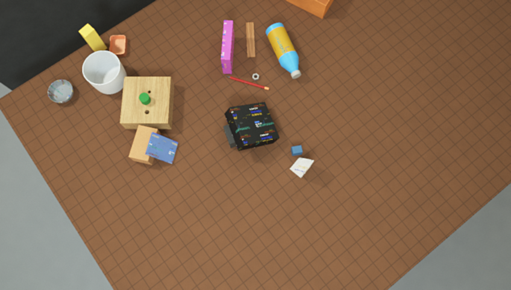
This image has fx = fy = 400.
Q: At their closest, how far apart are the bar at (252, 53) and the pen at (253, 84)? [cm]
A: 8 cm
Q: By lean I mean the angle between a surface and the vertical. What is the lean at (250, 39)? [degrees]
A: 90 degrees
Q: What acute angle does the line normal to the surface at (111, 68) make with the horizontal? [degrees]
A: 90 degrees
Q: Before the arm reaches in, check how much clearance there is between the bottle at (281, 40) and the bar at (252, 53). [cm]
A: 4 cm
